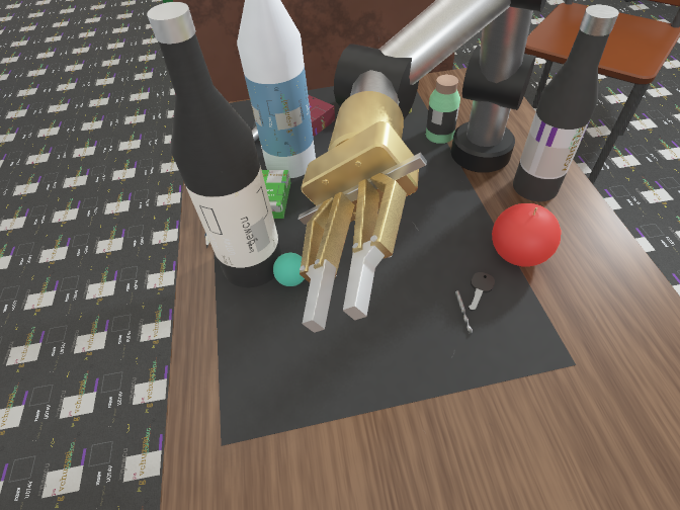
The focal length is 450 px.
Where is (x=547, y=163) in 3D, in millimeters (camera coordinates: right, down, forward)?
(257, -113, 552)

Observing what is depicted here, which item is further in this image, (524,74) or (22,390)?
(22,390)

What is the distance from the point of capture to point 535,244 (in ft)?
1.599

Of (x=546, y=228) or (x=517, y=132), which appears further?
(x=517, y=132)

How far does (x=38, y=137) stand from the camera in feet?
7.169

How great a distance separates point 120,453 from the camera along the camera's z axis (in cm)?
123.0

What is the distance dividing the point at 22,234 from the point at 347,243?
1744 mm

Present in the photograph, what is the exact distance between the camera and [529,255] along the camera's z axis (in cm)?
49.5

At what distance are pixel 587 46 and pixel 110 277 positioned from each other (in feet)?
5.273

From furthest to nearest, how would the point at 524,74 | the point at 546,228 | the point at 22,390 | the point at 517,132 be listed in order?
the point at 22,390 > the point at 517,132 > the point at 524,74 > the point at 546,228

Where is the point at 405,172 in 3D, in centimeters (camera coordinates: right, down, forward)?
(5.0, -6.2, 33.9)

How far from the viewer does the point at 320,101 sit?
2.386ft

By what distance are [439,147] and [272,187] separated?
0.264m

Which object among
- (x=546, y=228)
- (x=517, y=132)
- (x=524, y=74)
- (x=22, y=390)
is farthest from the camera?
(x=22, y=390)

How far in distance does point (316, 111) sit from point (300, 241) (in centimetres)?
24.6

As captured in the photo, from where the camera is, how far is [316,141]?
0.710m

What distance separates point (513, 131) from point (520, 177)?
140 mm

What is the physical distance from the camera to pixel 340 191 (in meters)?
0.372

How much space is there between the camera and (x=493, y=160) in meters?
0.620

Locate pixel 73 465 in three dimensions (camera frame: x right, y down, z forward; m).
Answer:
(-0.719, 0.570, 1.217)

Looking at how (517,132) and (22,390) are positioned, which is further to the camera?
(22,390)

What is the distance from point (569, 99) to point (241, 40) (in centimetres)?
37.4

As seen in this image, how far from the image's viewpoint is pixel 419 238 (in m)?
0.573
